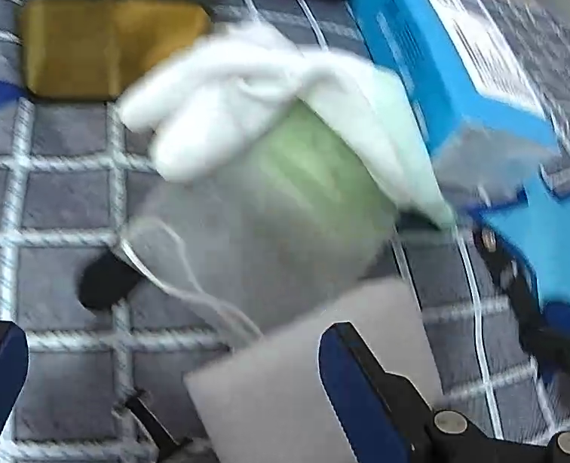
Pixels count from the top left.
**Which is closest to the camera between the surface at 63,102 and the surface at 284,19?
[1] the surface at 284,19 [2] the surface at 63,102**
2

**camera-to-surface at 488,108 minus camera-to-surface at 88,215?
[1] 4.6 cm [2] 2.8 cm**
1

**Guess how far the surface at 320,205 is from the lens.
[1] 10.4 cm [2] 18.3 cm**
2

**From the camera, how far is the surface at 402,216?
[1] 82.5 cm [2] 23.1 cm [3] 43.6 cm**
2

